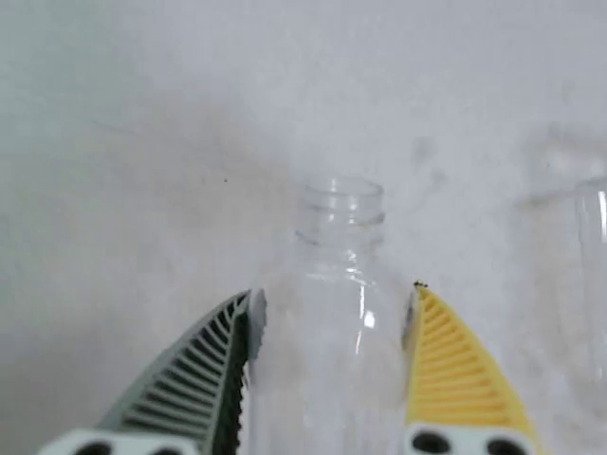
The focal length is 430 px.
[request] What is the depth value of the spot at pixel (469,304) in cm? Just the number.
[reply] 19.1
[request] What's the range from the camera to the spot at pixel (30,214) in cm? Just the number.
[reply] 20.0
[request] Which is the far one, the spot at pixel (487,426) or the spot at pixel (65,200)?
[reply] spot at pixel (65,200)
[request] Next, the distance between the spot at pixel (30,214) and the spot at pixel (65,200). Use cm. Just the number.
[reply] 1.8
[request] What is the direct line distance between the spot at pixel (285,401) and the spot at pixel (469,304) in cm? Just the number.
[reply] 9.5
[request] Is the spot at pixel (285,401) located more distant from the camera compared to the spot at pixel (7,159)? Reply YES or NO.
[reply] NO
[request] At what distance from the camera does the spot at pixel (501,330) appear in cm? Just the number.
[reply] 19.0
